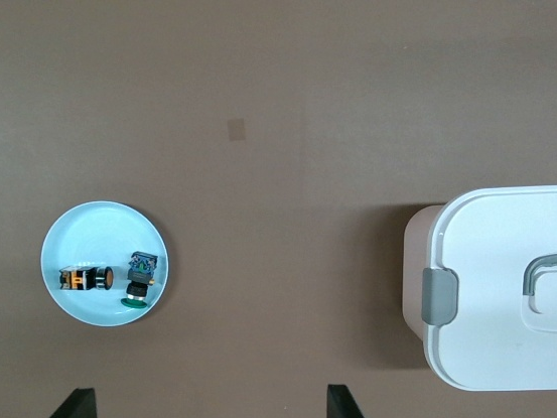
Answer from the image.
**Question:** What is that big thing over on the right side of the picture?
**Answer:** It's a white storage box with a lid and grey latch and handle.

**Question:** to reach the point at [83, 279] do the jaws go right? Answer yes or no.
**Answer:** No

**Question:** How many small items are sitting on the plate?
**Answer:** There are two small items on the plate.

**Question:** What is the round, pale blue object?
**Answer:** A plate

